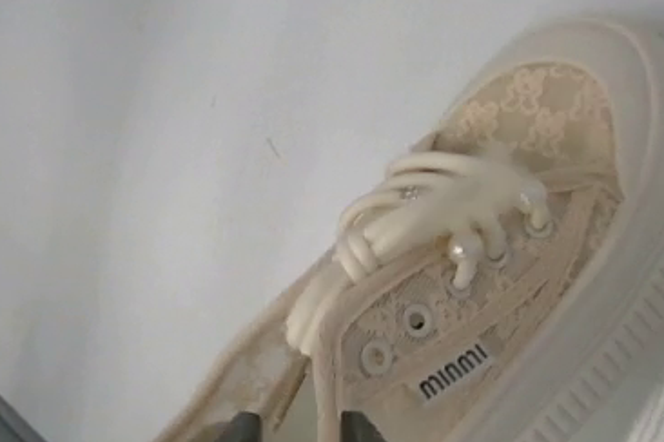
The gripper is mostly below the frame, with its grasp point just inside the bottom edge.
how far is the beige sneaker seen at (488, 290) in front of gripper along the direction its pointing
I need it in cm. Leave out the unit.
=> 5.3
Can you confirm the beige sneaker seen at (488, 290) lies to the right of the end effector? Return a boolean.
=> true
